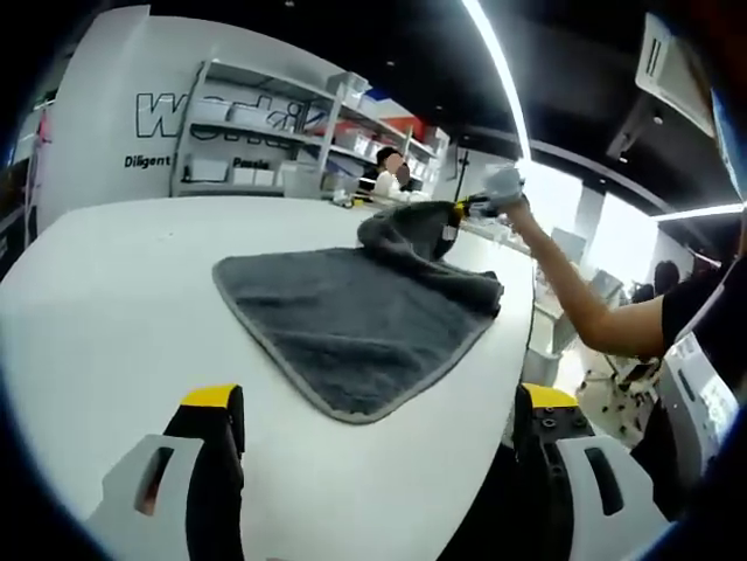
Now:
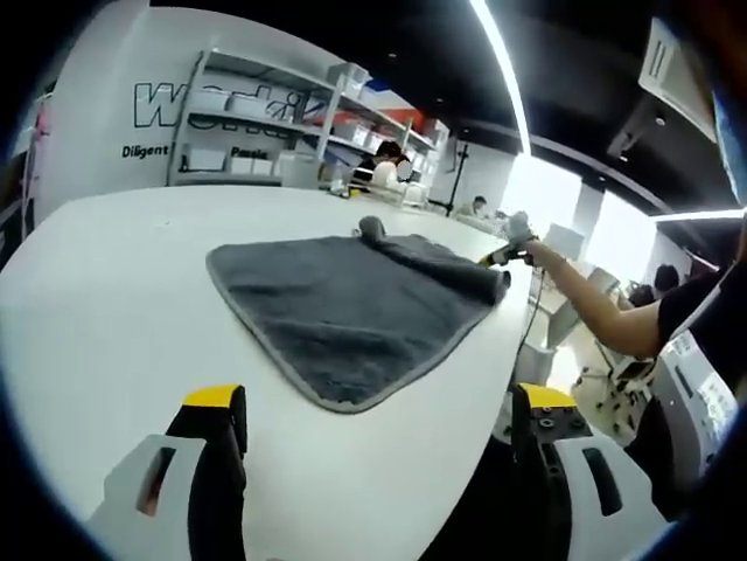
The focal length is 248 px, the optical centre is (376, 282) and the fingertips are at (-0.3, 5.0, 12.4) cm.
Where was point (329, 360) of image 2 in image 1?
[339, 372]
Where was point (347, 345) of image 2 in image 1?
[356, 356]
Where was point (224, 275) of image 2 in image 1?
[231, 287]
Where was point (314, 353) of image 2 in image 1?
[324, 365]
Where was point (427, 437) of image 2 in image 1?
[438, 446]
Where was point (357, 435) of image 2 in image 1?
[369, 445]
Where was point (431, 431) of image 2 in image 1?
[441, 440]
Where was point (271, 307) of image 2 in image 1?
[277, 318]
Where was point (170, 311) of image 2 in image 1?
[177, 323]
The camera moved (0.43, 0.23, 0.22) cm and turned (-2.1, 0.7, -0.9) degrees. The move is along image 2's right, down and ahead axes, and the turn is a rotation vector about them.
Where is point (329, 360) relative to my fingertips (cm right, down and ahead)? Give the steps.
Match in image 1: (339, 372)
Lens distortion: small
Corrected for the turn = (339, 372) rotated by (2.1, -0.7, 0.9) degrees = (335, 361)
Disparity in x = 335 - 329 = 6 px, too small to triangulate
Estimated depth: about 18.9 cm
Right of the camera: about -3.8 cm
Down from the camera: about 6.2 cm
Offset = (right, down, depth) - fingertips = (-3.8, 6.2, 18.9) - (-0.3, 5.0, 12.4) = (-3.5, 1.2, 6.5) cm
Between the fingers? no
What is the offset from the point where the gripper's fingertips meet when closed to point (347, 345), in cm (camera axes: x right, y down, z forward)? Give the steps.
Match in image 1: (356, 356)
Lens distortion: small
Corrected for the turn = (356, 356) rotated by (2.1, -0.7, 0.9) degrees = (352, 346)
Disparity in x = 352 - 347 = 5 px, too small to triangulate
Estimated depth: about 21.0 cm
Right of the camera: about -2.6 cm
Down from the camera: about 5.5 cm
Offset = (right, down, depth) - fingertips = (-2.6, 5.5, 21.0) - (-0.3, 5.0, 12.4) = (-2.3, 0.5, 8.6) cm
Between the fingers? no
